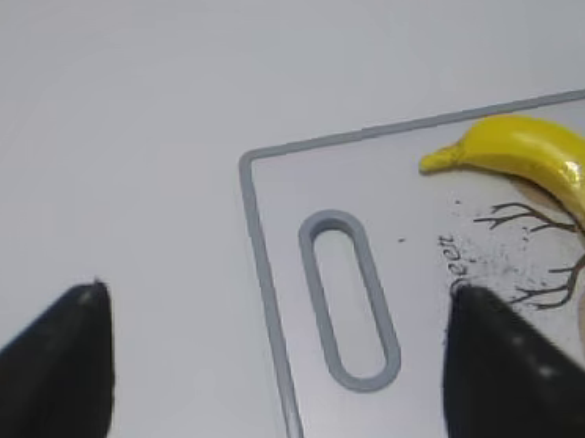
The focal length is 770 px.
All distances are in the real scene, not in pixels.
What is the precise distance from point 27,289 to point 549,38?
388 mm

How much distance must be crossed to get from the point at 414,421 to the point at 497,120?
0.185 metres

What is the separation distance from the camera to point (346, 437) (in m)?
0.398

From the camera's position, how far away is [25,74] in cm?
55.3

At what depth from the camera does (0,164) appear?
509 mm

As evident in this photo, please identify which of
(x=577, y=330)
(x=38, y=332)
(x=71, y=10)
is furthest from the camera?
(x=71, y=10)

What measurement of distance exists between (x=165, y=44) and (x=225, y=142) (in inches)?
4.22

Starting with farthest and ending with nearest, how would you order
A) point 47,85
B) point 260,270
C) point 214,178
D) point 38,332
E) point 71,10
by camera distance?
point 71,10
point 47,85
point 214,178
point 260,270
point 38,332

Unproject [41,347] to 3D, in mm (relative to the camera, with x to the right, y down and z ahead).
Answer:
(-31, 16, 97)

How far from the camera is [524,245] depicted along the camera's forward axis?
1.477 feet

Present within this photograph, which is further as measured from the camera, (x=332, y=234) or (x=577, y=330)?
(x=332, y=234)

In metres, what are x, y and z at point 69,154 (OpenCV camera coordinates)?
(-0.149, -0.043, 0.511)

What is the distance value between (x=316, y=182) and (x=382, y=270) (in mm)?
72

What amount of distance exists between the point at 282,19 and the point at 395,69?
9.8cm

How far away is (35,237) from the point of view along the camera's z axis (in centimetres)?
47.6

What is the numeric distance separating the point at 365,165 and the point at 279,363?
0.456 ft

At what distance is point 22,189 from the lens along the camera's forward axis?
1.629 ft

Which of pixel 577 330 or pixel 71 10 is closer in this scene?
pixel 577 330

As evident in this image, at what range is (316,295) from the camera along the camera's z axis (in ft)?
1.435

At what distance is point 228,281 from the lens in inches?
17.83

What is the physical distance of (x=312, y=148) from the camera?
49.6 cm

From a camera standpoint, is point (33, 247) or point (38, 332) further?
point (33, 247)

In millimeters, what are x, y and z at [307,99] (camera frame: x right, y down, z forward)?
(10, -82, 526)
